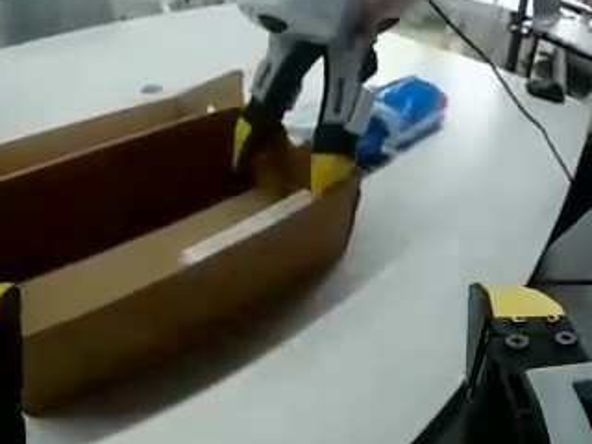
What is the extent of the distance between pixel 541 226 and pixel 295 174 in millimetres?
290

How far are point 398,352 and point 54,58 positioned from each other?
894 millimetres

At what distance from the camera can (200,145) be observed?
14.15 inches

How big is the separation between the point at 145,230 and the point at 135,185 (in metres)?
0.045

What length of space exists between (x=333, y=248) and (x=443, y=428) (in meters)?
0.175

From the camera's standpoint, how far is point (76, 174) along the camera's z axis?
0.285 m

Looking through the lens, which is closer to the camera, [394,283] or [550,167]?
[394,283]

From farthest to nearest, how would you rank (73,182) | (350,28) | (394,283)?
(394,283) → (73,182) → (350,28)

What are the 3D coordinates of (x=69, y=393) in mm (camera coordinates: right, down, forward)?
(-137, 122, 208)

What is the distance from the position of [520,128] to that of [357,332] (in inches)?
19.07

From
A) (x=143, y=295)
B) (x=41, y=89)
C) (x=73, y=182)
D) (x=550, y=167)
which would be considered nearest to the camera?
(x=143, y=295)

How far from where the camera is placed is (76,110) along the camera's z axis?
0.523 meters

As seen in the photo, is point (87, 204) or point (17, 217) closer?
point (17, 217)

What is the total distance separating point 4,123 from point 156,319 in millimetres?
492

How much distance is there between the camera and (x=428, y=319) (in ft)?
0.991

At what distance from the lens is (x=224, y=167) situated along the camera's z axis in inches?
15.42

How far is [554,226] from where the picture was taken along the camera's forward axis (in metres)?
0.389

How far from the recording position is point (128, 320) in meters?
0.205

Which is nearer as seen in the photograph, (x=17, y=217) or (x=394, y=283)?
(x=17, y=217)

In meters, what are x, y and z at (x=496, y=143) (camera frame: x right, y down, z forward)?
(0.304, -0.099, 0.527)

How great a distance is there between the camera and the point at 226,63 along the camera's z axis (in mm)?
709

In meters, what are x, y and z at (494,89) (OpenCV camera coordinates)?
(0.416, -0.240, 0.698)

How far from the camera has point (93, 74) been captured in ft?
2.108
